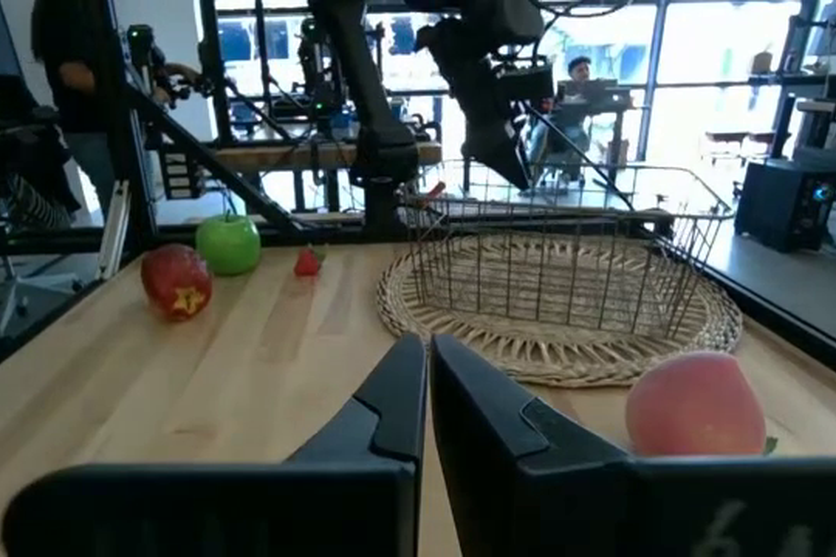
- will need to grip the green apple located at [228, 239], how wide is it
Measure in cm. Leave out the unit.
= 8
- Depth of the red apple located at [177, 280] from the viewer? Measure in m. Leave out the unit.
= 0.51
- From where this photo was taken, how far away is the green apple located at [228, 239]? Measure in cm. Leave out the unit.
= 62
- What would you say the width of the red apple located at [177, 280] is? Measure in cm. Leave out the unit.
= 6
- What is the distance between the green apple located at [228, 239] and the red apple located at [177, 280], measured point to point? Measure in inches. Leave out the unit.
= 5
